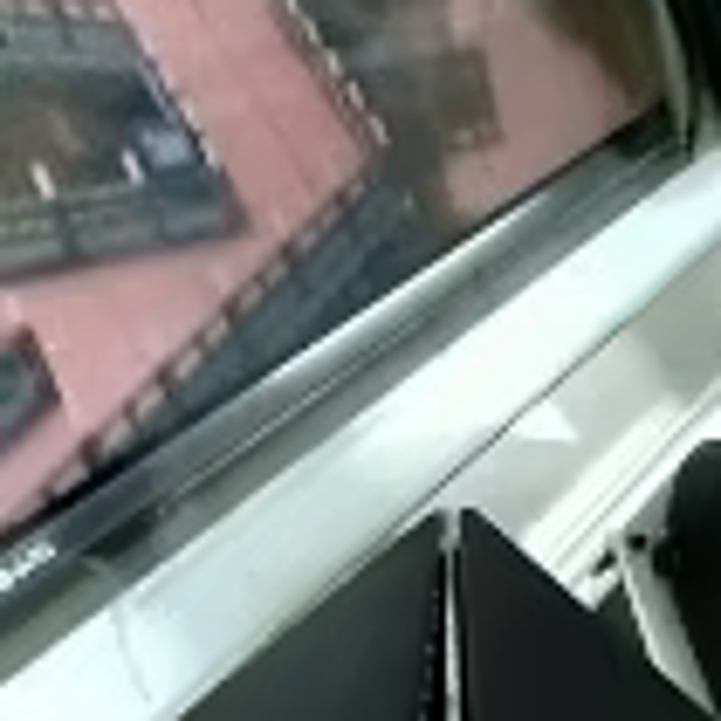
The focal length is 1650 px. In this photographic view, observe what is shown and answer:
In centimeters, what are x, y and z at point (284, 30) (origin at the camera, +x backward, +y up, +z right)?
(-57.7, 11.6, -2.6)

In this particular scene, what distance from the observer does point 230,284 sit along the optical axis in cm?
54.3

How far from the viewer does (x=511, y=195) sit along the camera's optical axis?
26.38 inches

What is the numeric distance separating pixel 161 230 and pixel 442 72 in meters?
0.171

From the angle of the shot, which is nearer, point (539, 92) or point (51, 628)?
point (51, 628)

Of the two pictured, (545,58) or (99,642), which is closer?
(99,642)

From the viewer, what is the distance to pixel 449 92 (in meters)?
0.646

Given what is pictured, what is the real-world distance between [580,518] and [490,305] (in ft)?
0.298

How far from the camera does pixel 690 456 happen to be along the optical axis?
2.252ft

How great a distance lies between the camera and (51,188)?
0.491 m

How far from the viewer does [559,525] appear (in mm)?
638

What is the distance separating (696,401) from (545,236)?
0.366ft

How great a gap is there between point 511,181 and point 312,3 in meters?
0.126

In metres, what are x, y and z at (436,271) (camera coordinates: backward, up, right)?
(-0.627, 0.034, 0.029)

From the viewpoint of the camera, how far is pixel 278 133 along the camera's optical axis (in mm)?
568

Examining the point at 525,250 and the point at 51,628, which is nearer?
the point at 51,628

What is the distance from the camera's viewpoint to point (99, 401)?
0.496 m

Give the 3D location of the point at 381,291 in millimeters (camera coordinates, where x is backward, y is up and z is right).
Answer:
(-601, 25, 8)

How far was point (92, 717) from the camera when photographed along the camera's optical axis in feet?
1.562

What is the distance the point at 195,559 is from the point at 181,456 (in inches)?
1.27

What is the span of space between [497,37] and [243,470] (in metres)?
0.235
